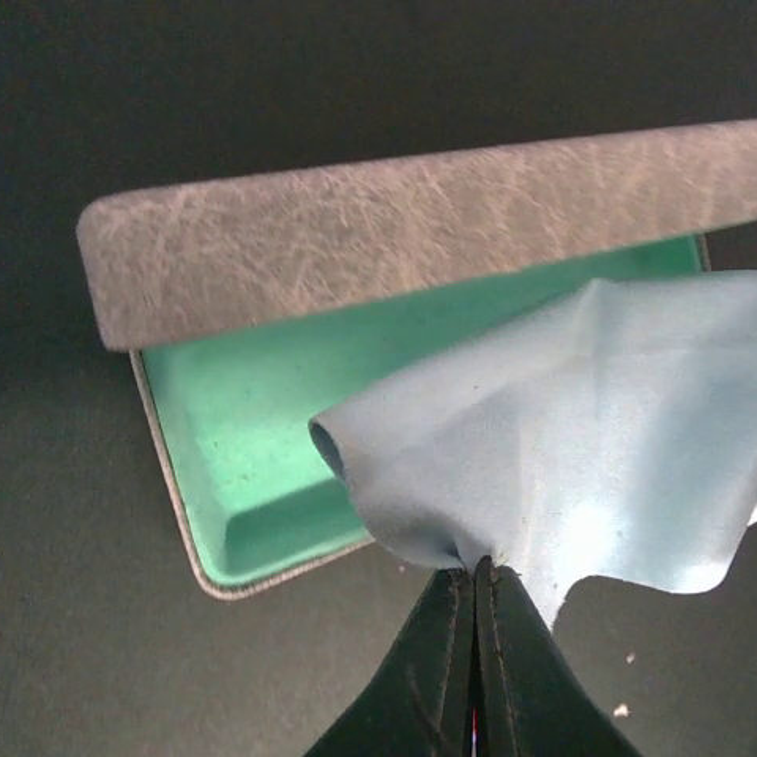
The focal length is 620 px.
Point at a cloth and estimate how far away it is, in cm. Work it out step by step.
Pixel: (606, 434)
Edges: (563, 298), (699, 590)
Span in the image = sqrt((699 - 563)^2 + (590 - 298)^2) = 322 px
Physical span ≈ 7.0 cm
Distance from the camera = focal length * physical span / span in the image = 620 * 7.0 / 322 = 13.5 cm
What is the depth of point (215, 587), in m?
0.13
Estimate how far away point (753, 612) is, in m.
0.23
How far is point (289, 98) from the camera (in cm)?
15.2
